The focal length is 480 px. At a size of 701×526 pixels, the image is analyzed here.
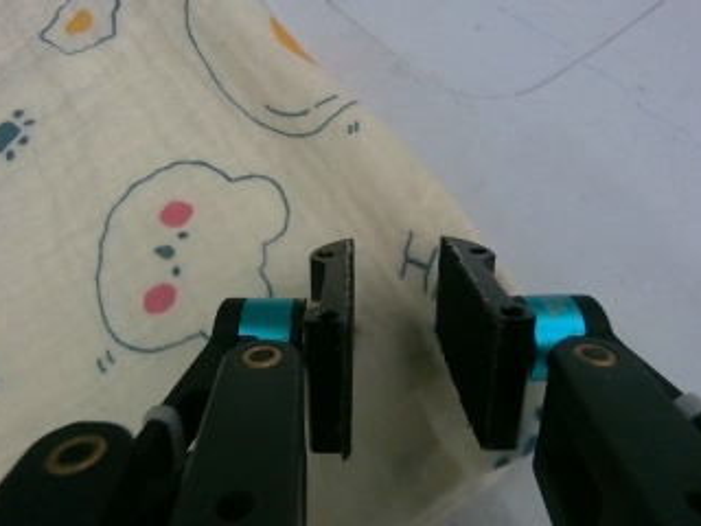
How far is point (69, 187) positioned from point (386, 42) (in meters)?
0.102

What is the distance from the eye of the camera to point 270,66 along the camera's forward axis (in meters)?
0.139

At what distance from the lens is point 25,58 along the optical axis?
158mm

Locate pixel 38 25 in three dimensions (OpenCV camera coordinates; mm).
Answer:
(-109, -83, 164)

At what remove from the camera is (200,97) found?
0.463 feet

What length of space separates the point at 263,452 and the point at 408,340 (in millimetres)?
47

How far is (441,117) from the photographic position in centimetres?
13.1

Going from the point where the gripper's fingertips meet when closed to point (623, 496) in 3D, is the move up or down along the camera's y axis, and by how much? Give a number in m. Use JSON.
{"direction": "down", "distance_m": 0.018}

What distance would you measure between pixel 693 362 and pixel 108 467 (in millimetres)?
111

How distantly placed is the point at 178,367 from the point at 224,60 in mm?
92

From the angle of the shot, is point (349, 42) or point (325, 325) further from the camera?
point (349, 42)

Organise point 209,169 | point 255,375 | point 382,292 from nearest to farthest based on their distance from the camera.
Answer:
1. point 255,375
2. point 382,292
3. point 209,169

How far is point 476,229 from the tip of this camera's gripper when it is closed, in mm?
26

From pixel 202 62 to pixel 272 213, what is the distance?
0.224 feet

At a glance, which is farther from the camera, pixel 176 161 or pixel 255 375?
pixel 176 161

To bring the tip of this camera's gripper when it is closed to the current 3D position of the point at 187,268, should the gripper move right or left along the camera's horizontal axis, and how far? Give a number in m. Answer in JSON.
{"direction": "left", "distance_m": 0.049}

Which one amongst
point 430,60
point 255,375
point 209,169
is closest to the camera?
point 255,375

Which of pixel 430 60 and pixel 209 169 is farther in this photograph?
pixel 430 60

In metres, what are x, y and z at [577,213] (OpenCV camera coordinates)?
(0.055, -0.012, 0.116)

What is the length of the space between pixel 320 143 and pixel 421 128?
0.032 m

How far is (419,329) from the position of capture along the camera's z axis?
9.5 cm

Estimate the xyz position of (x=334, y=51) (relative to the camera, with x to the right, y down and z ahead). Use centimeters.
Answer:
(-0.5, -6.4, 14.4)

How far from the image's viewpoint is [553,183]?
0.120 metres

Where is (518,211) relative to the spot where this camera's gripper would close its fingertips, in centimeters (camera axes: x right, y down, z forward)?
(3.3, -1.9, 0.6)

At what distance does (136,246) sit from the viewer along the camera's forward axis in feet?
0.408

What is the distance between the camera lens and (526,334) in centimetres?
7.1

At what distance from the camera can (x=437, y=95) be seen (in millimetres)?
134
